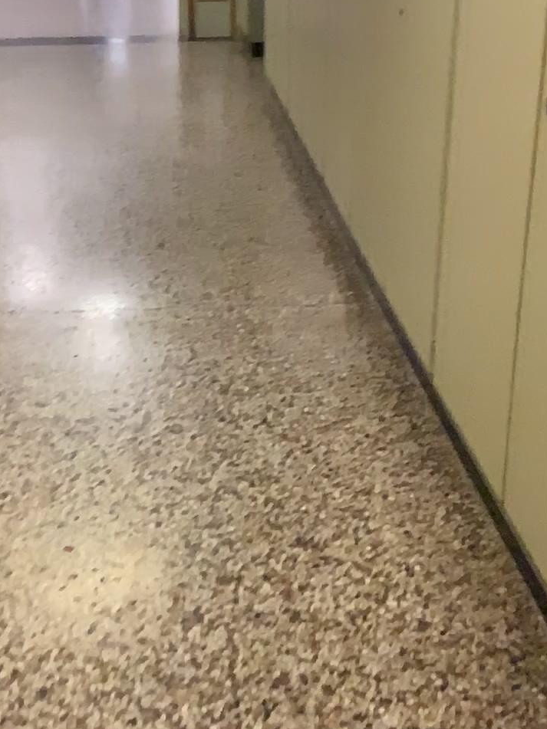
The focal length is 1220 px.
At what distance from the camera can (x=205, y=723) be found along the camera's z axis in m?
2.10

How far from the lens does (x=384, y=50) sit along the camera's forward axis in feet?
11.5

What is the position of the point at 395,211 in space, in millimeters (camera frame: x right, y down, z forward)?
(338, -426, 3416)

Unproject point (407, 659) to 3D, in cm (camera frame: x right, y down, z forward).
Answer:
(24, 54, 227)

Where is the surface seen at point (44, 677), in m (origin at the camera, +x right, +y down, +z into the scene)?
(-0.42, 0.57, 2.21)

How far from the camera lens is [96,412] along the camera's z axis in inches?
128

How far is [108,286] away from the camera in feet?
13.5

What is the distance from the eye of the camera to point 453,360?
9.51 feet

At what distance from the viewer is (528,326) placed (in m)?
2.27

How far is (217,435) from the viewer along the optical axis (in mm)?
3114

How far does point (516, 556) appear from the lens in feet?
8.31

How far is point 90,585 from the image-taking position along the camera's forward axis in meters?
2.49
